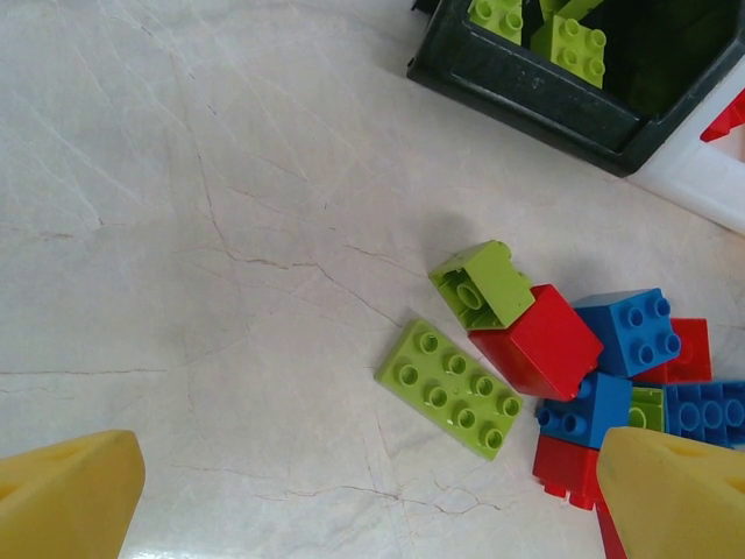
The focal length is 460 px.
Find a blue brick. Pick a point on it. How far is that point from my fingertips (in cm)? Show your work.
Where the fingertips would meet: at (369, 454), depth ≈ 9.3 cm
Blue brick: at (630, 320), depth ≈ 18.9 cm
Forward = object depth - fingertip depth = 18.9 - 9.3 = 9.6 cm
Right of the fingertips ≈ 10.9 cm
Down from the fingertips ≈ -1.9 cm
Distance = √(forward² + right² + down²) = √(9.6² + 10.9² + (-1.9)²) = 14.6 cm
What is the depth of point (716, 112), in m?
0.196
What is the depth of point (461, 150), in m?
0.222
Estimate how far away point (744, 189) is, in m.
0.223
